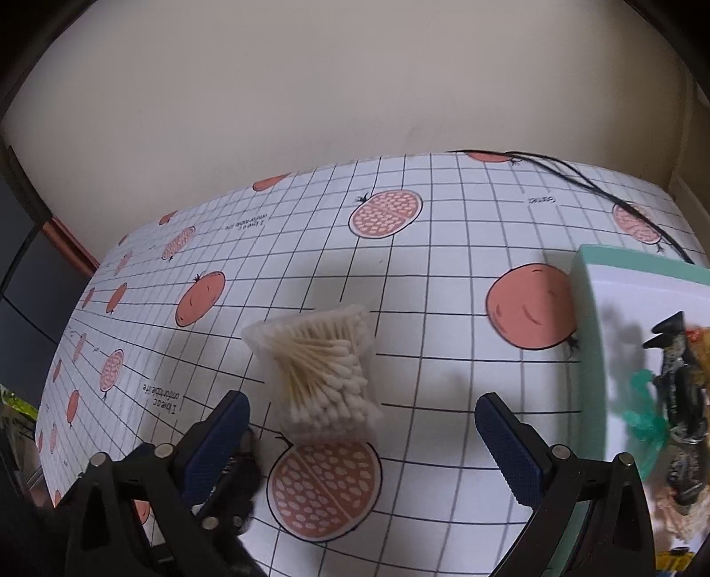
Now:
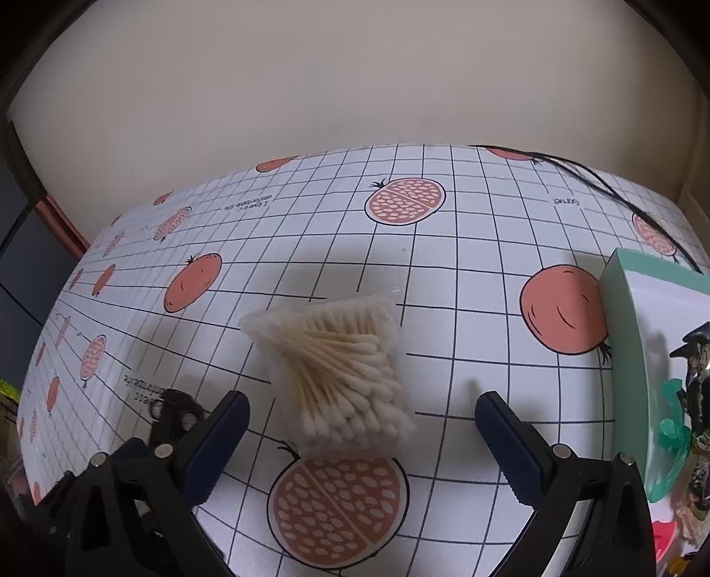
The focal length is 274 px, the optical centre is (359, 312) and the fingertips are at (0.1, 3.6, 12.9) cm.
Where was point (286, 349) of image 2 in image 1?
[278, 355]
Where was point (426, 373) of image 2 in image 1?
[398, 371]
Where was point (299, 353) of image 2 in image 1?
[288, 357]
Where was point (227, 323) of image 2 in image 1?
[232, 334]
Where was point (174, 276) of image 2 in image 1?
[183, 293]
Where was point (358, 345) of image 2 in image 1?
[334, 348]
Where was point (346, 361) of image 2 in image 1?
[324, 362]
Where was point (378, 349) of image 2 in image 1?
[350, 351]
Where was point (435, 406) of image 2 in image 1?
[404, 399]
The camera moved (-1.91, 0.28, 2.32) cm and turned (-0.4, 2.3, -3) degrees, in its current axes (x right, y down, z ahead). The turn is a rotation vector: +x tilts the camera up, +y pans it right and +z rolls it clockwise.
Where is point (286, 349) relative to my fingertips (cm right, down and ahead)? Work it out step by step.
Same point in image 1: (278, 355)
Lens distortion: too large to triangulate
Depth ≈ 12.0 cm
Right of the camera = (x - centre x) · depth / focal length = (286 - 359) · 12.0 / 274 = -3.2 cm
Down from the camera = (y - centre y) · depth / focal length = (349 - 312) · 12.0 / 274 = 1.6 cm
Offset = (right, down, depth) - fingertips = (-3.2, 1.6, 12.0) - (0.1, 3.6, 12.9) = (-3.3, -2.0, -0.9) cm
Is that point where the fingertips would close? no
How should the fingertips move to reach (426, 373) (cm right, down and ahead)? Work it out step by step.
Same point in image 1: (398, 371)
Lens distortion: small
Corrected for the turn = (398, 371) rotated by (0.4, -2.3, 3) degrees = (384, 370)
Shift in x = 384 - 426 = -42 px
Pixels from centre = 384 - 359 = 25 px
Depth = (focal length · move right - pixels from centre · move ahead) / shift = (274 · (-1.91) - 25 · 2.32) / (-42) = (-523.34 - 58) / (-42) = -581.34 / (-42) = 13.8 cm
Right of the camera ≈ 3.5 cm
Down from the camera ≈ 3.2 cm
Offset = (right, down, depth) - fingertips = (3.5, 3.2, 13.8) - (0.1, 3.6, 12.9) = (3.4, -0.4, 0.9) cm
Is that point where the fingertips would close? maybe
